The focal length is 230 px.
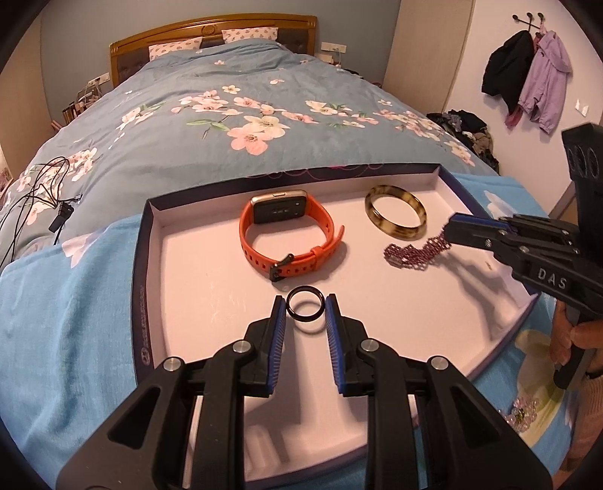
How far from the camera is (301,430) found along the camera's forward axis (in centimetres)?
9.3

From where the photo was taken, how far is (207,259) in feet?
0.50

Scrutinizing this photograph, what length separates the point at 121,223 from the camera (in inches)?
6.30

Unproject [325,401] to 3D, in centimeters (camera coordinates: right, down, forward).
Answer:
(1.1, 8.7, 10.5)

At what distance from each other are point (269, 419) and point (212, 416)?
0.07m

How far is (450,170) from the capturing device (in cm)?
46.8

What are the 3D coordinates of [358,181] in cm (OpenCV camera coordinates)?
(5.0, -5.6, 20.3)

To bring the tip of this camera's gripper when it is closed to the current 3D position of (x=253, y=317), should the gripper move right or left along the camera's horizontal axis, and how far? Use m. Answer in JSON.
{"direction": "left", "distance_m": 0.030}

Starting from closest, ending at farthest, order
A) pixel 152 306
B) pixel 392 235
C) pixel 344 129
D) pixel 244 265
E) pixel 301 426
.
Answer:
pixel 301 426
pixel 152 306
pixel 244 265
pixel 392 235
pixel 344 129

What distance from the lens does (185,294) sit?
0.442ft

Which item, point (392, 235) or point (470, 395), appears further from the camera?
point (392, 235)

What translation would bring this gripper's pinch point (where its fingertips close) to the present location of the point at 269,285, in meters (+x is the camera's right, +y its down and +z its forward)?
(-0.022, -0.008, 0.016)

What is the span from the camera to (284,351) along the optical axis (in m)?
0.12

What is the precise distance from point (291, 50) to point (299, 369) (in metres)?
2.16

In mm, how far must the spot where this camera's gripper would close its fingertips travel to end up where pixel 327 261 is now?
42

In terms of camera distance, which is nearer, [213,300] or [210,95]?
[213,300]

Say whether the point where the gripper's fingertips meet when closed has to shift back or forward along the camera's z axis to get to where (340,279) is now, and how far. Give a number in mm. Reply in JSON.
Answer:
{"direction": "forward", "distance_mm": 25}

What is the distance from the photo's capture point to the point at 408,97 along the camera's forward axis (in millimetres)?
1768

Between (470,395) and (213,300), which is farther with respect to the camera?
(213,300)

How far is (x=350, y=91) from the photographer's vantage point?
0.81 m

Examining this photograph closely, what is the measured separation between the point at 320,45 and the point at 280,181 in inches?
88.97

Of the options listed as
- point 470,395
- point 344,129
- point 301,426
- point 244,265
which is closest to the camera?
point 470,395

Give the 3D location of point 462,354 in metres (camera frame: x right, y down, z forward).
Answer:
(0.114, 0.081, 0.124)

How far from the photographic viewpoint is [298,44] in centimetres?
142.9

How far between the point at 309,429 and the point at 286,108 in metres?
0.70

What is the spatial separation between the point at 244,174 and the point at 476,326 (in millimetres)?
342

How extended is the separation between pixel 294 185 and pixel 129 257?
14.6 cm
